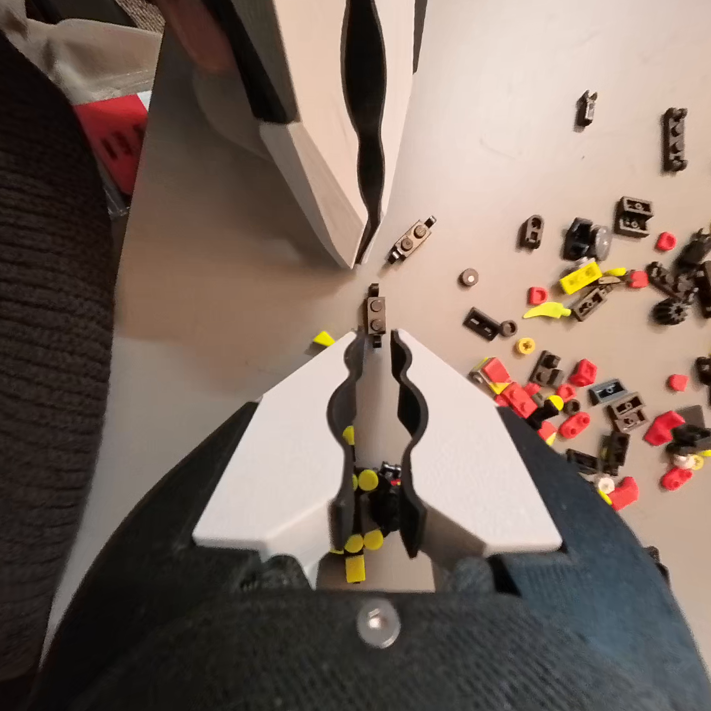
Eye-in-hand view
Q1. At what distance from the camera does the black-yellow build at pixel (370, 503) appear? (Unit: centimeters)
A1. 14.8 centimeters.

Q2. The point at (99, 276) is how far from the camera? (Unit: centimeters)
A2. 15.8 centimeters.

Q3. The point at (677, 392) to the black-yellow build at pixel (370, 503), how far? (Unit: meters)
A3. 0.167 meters.

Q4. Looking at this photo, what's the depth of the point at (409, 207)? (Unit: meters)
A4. 0.169 meters.

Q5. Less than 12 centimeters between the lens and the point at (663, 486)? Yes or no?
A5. No.

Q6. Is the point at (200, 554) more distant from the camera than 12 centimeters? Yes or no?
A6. No.

